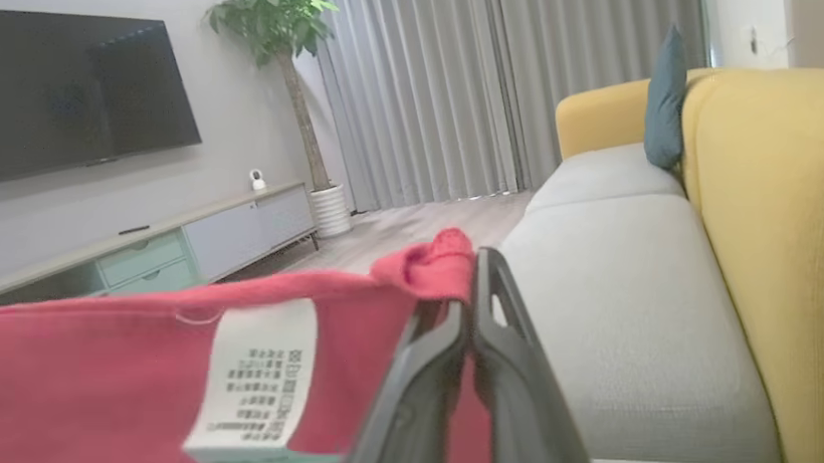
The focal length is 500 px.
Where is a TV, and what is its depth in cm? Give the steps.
Location: (43, 90)
Edge pixels: (33, 12), (64, 169)
Apparent span = √((64 − 33)² + (169 − 12)²) = 160 px
Actual span ≈ 74.8 cm
Depth = focal length × actual span ÷ apparent span = 500 × 74.8 ÷ 160 = 233.8 cm
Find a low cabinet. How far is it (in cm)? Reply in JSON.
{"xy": [155, 257], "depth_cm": 236.4}
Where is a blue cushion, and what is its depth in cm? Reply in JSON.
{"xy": [666, 96], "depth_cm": 175.3}
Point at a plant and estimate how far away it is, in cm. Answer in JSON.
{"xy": [274, 15], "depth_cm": 333.1}
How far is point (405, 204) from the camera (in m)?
4.412
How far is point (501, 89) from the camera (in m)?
3.865
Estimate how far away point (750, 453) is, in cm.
61.0
